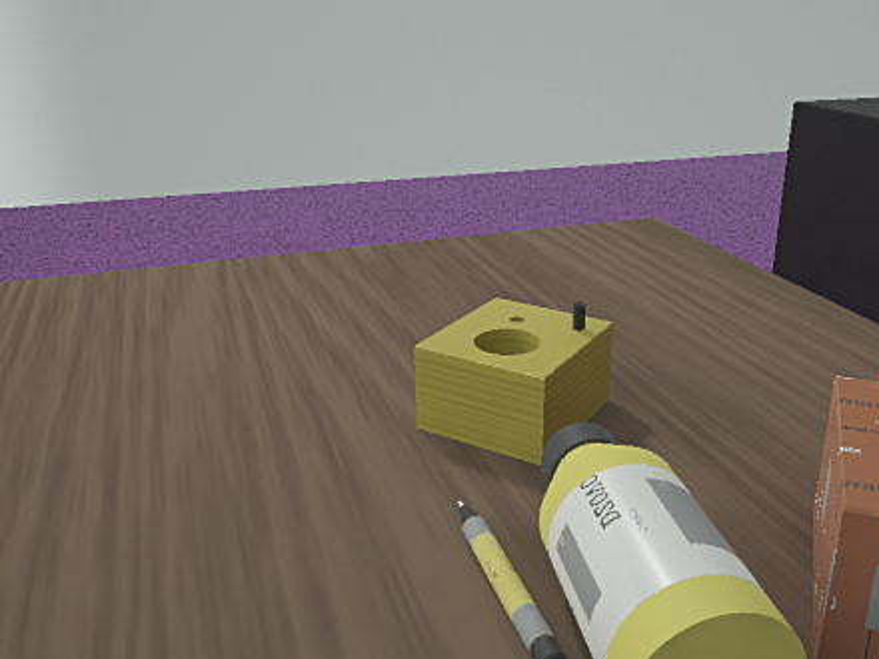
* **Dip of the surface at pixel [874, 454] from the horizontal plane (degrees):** 0
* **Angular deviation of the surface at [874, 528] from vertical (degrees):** 0
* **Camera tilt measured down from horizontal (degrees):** 22
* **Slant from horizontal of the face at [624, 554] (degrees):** 35
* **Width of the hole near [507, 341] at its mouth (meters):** 0.031
